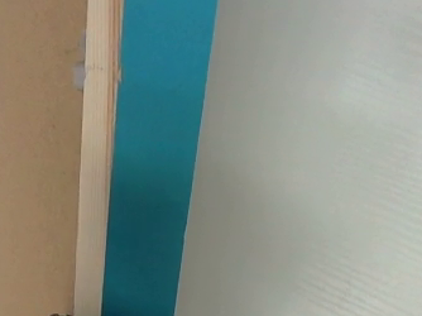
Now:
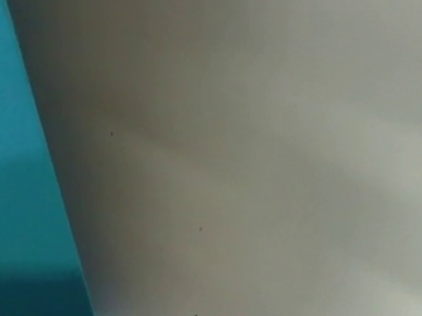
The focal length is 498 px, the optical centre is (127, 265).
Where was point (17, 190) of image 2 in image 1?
moved
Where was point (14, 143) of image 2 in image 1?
moved
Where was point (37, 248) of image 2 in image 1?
moved
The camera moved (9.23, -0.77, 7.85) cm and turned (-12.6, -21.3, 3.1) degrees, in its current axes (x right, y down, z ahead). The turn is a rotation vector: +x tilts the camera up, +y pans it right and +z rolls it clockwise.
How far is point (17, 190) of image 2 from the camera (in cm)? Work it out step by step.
Match in image 1: it moved, so can't triangulate
Depth by eye ≈ 6.6 cm
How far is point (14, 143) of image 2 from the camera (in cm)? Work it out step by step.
Match in image 1: it moved, so can't triangulate
Depth by eye ≈ 6.3 cm
